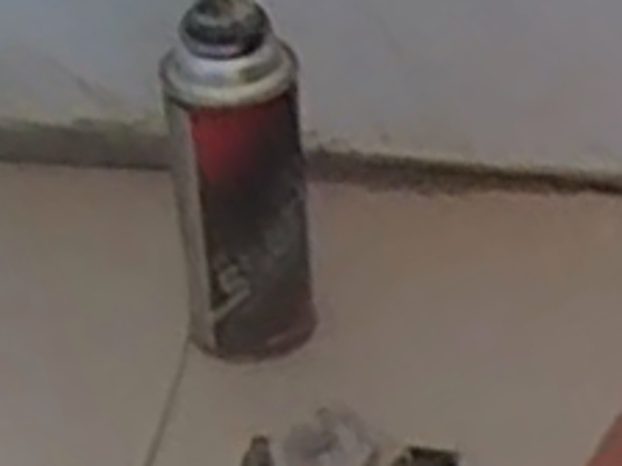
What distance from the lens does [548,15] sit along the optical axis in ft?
3.12

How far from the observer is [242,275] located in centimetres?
84.5

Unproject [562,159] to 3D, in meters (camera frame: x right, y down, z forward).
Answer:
(0.151, -0.044, 1.032)

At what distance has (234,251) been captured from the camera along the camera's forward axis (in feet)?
2.72

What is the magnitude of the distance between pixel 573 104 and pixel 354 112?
0.14 metres

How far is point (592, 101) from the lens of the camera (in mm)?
1002

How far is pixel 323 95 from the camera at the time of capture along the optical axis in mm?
929

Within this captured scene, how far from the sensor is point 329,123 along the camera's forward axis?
94.9 centimetres

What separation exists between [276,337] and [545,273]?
0.15 metres

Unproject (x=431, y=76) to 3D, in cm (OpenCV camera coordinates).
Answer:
(6.7, -8.6, 94.8)

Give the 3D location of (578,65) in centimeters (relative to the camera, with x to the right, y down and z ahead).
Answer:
(15.3, -9.6, 98.4)

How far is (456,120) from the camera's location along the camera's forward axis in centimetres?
97.9

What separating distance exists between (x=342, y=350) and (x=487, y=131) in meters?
0.18

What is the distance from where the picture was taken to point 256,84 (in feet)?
2.59

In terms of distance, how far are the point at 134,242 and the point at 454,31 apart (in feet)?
0.72

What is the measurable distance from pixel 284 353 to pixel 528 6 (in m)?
0.23

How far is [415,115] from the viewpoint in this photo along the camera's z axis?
3.163 feet

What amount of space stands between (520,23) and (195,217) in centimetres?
24.2
